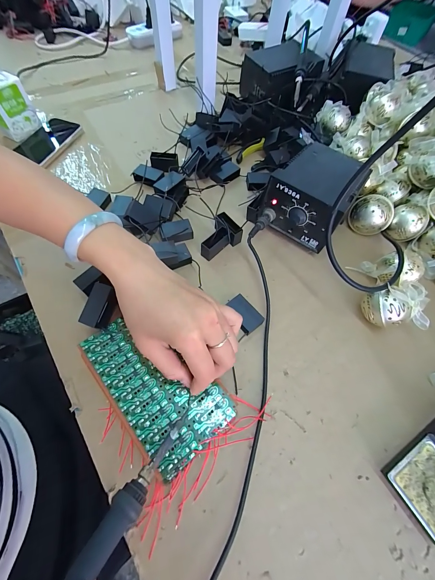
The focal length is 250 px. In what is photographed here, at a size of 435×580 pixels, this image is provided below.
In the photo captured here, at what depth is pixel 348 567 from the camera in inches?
9.02

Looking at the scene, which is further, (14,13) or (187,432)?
(14,13)

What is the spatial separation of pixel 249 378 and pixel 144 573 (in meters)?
0.194

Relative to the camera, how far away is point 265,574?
22.4cm

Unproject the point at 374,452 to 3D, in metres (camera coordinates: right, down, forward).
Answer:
(0.173, 0.179, 0.276)

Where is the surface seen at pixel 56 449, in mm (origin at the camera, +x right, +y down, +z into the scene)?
(-225, 223, 349)

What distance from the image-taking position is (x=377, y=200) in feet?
1.277

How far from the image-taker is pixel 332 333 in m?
0.341

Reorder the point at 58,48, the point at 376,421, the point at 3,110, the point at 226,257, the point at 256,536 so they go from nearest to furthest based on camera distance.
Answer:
the point at 256,536
the point at 376,421
the point at 226,257
the point at 3,110
the point at 58,48

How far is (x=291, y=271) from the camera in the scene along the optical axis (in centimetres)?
38.3

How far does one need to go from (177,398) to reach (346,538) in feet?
0.679

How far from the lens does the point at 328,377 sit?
0.313 metres

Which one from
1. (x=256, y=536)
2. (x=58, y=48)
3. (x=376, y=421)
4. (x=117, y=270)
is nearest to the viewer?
(x=117, y=270)

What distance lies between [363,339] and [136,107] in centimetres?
63.7

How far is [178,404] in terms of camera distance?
254mm

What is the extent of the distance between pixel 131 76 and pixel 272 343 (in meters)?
0.725

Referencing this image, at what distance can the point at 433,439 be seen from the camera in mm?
269

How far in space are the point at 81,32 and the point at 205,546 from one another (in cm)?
112.5

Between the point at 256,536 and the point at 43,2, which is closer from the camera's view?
the point at 256,536

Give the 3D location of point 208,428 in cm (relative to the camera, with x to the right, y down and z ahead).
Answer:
(-0.9, 13.6, 24.5)

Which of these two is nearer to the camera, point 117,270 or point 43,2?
point 117,270

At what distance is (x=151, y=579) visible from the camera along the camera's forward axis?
217 millimetres

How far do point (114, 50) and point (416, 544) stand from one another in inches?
43.80
